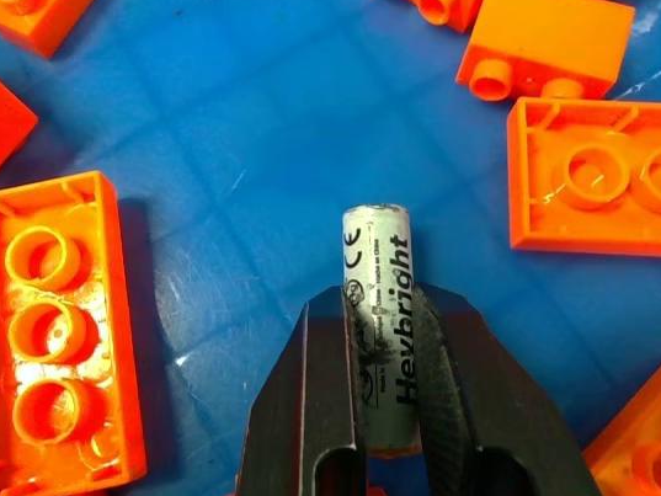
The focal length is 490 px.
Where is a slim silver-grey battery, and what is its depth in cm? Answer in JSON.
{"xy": [377, 232], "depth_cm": 10.1}
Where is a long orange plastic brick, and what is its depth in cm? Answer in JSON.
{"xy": [48, 385], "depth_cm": 9.5}
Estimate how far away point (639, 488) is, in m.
0.09
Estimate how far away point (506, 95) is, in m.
0.12
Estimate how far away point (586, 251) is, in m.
0.11
